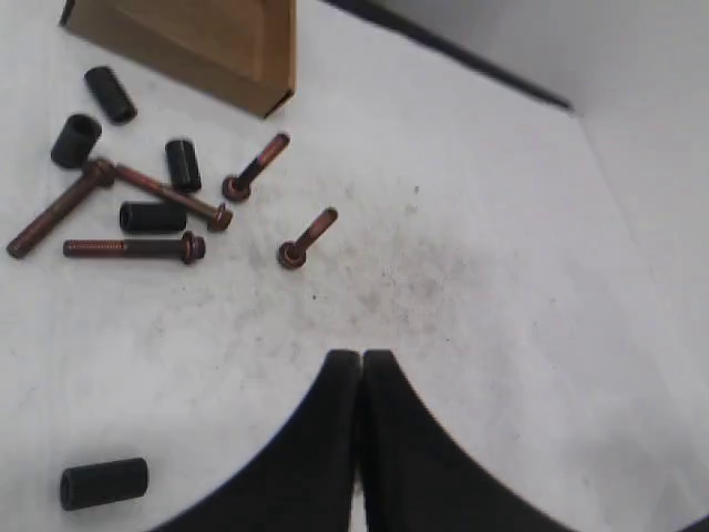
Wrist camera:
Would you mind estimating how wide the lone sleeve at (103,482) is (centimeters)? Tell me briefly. A grasp on the lone sleeve at (103,482) requires a jaw opening of about 1.7 centimeters.
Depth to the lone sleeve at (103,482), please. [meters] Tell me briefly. The distance between the lens and the lone sleeve at (103,482) is 0.240 meters.
